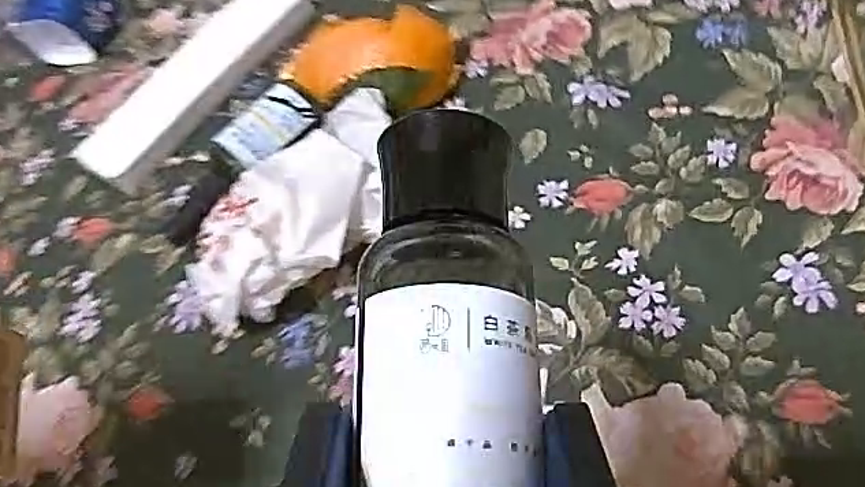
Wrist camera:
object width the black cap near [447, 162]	0.02 m
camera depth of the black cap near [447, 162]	0.13 m
